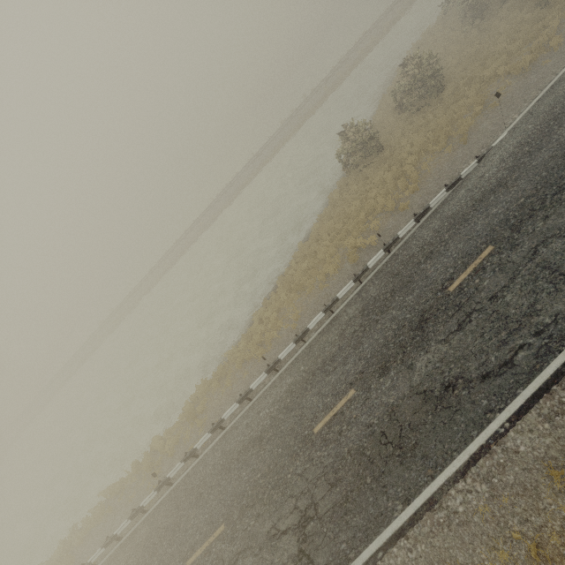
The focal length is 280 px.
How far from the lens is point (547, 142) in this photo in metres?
11.4

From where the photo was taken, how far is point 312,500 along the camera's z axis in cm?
951

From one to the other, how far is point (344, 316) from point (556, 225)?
26.6 feet

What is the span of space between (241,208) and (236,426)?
26378mm

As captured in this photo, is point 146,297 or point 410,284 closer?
point 410,284

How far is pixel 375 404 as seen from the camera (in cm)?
994

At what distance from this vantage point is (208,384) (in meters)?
17.3

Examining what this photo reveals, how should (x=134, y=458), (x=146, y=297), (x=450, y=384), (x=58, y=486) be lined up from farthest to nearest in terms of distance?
(x=146, y=297)
(x=58, y=486)
(x=134, y=458)
(x=450, y=384)

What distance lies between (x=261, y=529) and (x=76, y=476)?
72.5ft

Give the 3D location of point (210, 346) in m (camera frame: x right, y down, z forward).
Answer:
(-5.32, 4.74, 20.91)

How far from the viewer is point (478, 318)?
30.8ft

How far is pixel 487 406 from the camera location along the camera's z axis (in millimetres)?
7988

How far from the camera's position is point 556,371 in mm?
7512

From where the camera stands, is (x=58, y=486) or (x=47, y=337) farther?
(x=47, y=337)

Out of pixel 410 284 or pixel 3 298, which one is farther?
pixel 3 298

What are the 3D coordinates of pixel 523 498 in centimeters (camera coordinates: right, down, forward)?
(576, 515, 673)

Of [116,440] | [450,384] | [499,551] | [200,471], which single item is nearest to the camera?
[499,551]

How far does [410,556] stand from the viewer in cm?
741

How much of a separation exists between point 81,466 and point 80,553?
8908mm
